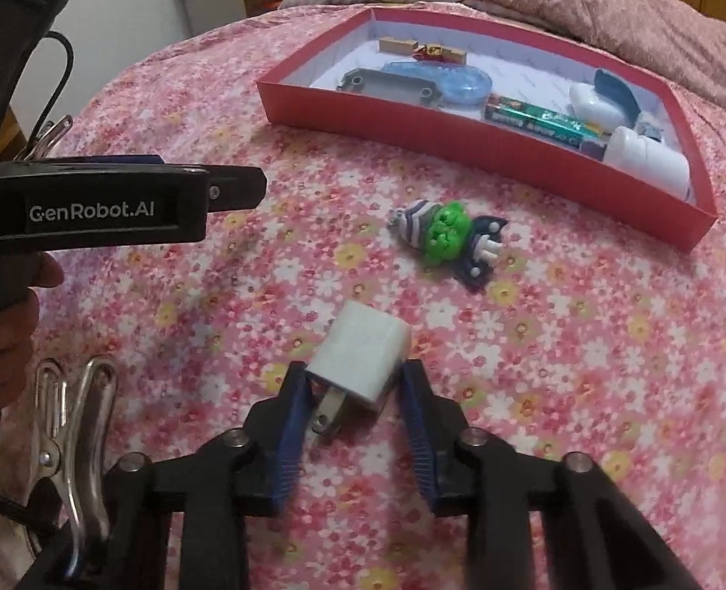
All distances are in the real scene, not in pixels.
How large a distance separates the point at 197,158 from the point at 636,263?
0.868 ft

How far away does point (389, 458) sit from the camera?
113 mm

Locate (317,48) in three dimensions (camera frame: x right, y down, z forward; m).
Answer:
(-0.034, -0.188, 0.222)

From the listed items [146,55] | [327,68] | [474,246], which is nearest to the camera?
[474,246]

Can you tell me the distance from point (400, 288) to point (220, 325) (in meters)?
0.078

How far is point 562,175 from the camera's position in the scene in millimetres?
146

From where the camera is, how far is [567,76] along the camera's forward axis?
0.221 meters

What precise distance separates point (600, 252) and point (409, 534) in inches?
5.73

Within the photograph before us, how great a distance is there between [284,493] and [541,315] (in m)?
0.116

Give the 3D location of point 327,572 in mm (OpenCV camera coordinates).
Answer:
(-12, 95, 93)

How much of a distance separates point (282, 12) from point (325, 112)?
42.2cm

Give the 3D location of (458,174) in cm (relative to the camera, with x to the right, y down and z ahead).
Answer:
(5.0, -6.2, 17.2)

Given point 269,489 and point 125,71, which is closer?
point 269,489

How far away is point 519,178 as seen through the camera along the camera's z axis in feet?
0.538

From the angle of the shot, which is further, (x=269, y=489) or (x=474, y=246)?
(x=474, y=246)

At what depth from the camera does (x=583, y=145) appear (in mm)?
162

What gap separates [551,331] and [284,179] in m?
0.153

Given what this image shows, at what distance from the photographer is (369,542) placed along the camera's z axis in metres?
0.098

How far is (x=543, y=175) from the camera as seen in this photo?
0.153 metres

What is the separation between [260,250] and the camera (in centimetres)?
16.1

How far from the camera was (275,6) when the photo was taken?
3.731 feet

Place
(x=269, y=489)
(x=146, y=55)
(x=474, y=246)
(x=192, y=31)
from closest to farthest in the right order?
(x=269, y=489)
(x=474, y=246)
(x=146, y=55)
(x=192, y=31)

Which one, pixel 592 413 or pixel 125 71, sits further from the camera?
pixel 125 71
